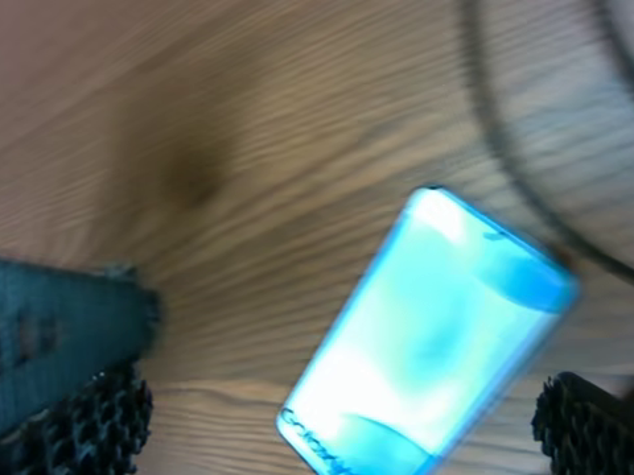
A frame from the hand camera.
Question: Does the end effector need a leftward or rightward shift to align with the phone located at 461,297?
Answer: right

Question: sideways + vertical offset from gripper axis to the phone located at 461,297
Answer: right by 45 millimetres, then down by 28 millimetres

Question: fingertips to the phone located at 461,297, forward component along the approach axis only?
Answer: 83 millimetres

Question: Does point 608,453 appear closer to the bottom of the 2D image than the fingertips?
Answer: yes

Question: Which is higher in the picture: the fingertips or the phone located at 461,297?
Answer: the phone located at 461,297

